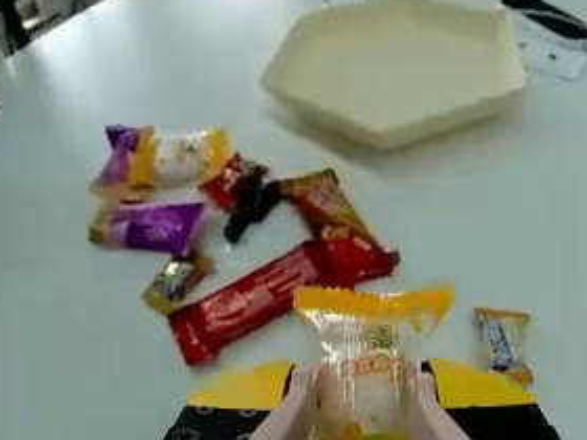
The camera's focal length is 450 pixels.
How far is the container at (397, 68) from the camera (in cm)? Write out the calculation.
True size ≈ 20.2 cm
Edges: (266, 92), (519, 53)
Size in the image = √((519 - 266)² + (92 - 53)²) = 256 px
Distance from the camera = focal length × true size / size in the image = 450 × 20.2 / 256 = 35.5 cm
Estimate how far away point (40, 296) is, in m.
0.23
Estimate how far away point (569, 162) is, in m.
0.28
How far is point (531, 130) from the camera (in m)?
0.31
